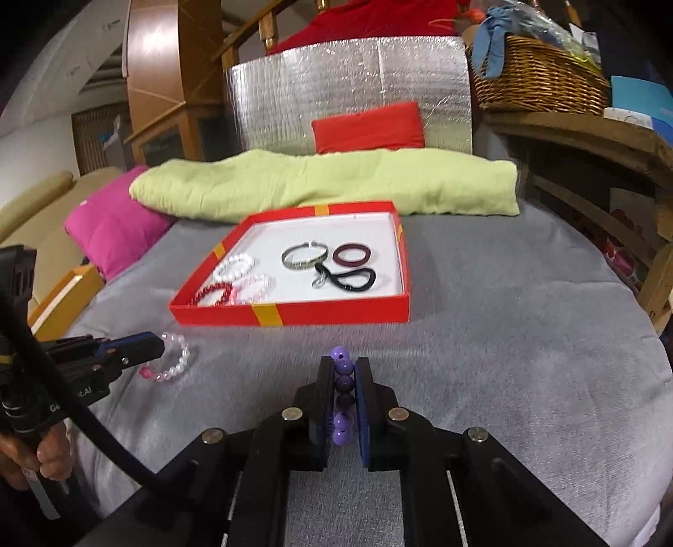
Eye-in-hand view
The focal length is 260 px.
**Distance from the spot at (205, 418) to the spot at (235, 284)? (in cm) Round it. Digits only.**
19

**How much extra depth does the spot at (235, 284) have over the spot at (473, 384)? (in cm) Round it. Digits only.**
15

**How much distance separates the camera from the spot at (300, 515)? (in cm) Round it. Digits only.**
11

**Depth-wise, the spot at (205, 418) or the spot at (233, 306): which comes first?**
spot at (205, 418)

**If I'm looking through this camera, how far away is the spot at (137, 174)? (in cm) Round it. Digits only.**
57

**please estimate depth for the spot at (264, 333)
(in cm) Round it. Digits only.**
24

